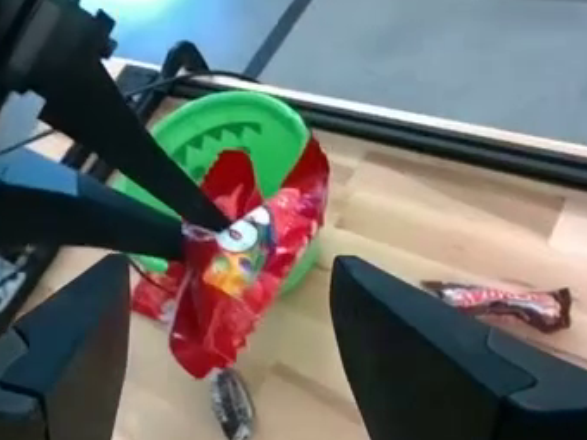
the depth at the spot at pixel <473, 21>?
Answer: around 1.703 meters
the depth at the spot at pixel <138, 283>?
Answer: around 0.562 meters
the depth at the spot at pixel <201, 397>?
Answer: around 0.490 meters
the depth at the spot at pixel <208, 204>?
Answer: around 0.158 meters
